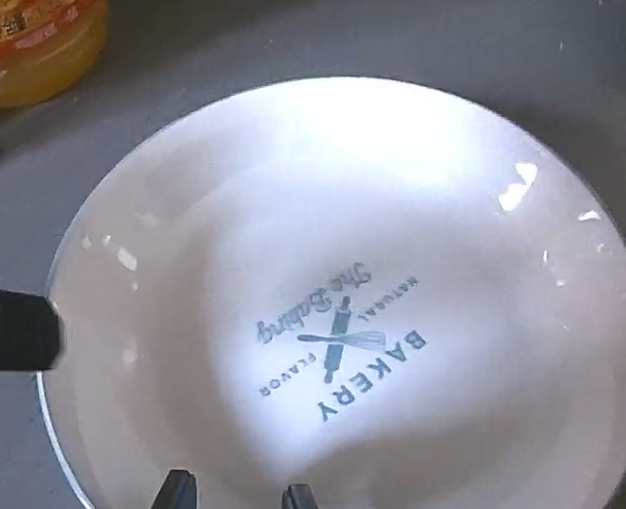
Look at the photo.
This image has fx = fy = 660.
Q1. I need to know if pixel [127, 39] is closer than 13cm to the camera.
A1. No.

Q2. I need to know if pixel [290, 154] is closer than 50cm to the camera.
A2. Yes.

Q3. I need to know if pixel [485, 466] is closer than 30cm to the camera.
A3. Yes.

